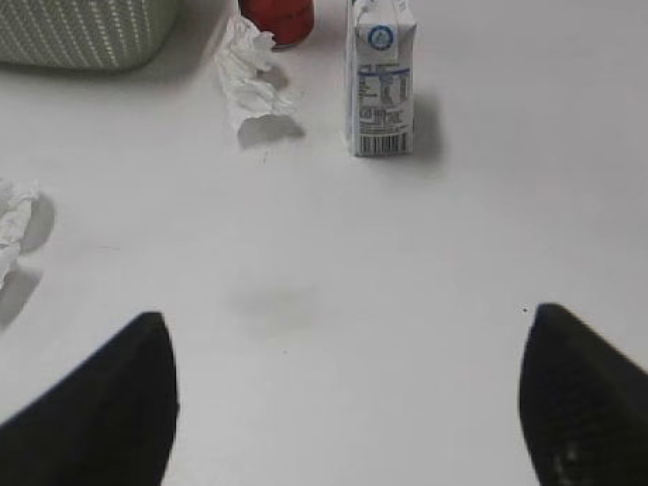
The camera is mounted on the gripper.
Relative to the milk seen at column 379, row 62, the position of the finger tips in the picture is lower.
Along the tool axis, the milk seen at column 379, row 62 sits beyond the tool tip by 29.8cm.
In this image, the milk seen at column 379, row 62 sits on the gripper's right.
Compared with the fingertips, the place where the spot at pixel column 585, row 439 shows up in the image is lower.
